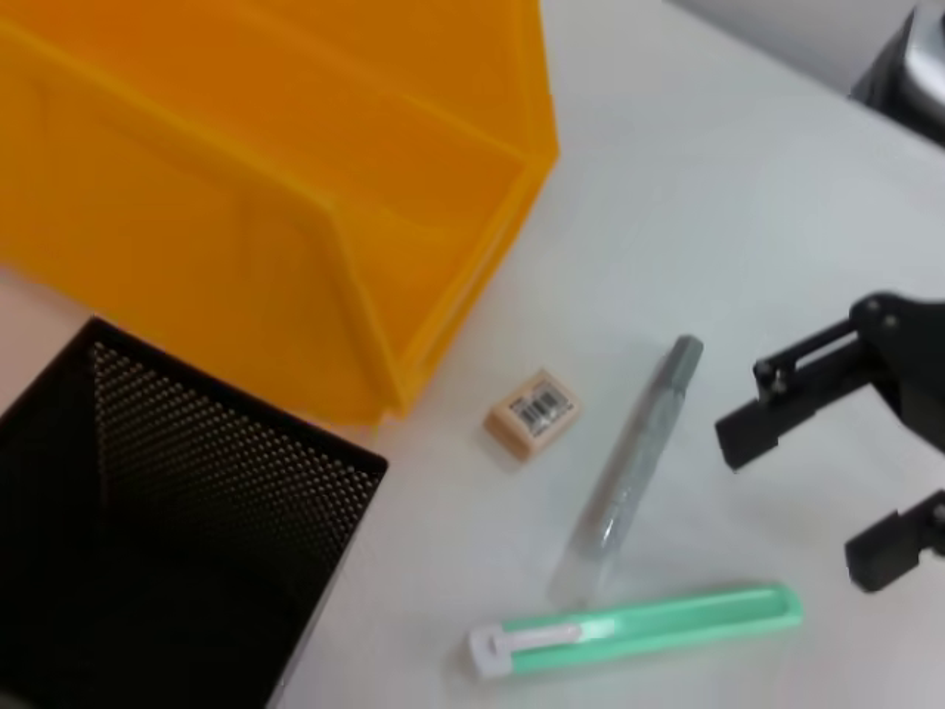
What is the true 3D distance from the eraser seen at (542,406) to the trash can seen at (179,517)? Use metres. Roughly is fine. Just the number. 0.14
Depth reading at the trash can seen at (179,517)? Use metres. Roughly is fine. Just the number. 0.25
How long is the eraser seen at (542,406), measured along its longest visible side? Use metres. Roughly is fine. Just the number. 0.03
